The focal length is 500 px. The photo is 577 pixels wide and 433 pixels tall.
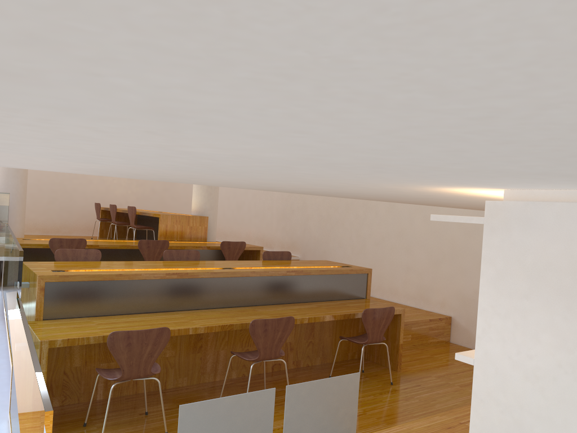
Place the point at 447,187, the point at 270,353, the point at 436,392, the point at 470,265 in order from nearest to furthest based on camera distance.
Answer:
the point at 447,187 < the point at 270,353 < the point at 436,392 < the point at 470,265

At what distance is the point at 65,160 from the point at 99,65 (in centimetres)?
92

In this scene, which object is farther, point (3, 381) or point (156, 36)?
point (3, 381)

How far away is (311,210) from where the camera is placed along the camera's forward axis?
8420mm

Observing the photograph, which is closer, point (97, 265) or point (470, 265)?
point (97, 265)

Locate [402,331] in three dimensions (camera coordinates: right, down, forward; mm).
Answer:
(1094, 1104, 4789)

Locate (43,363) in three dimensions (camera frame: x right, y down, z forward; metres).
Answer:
(-1.45, 0.87, 2.97)

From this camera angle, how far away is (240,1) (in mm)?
197

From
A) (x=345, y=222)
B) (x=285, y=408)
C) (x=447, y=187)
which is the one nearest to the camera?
(x=447, y=187)

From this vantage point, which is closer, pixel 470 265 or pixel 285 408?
pixel 285 408

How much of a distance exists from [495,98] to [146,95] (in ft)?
0.82

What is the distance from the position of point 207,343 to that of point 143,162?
131 inches

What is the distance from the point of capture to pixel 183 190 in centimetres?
1126

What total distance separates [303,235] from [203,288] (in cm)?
454

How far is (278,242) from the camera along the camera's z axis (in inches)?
361

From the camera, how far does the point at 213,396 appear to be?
386 cm

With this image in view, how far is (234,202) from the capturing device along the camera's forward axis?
10590mm

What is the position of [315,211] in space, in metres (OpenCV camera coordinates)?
(0.46, -0.09, 8.33)

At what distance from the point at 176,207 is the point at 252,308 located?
23.9 feet

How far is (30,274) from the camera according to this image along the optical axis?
3655mm

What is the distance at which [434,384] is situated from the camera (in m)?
4.47

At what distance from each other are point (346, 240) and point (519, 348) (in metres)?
6.63

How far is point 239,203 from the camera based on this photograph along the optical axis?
10.4 m
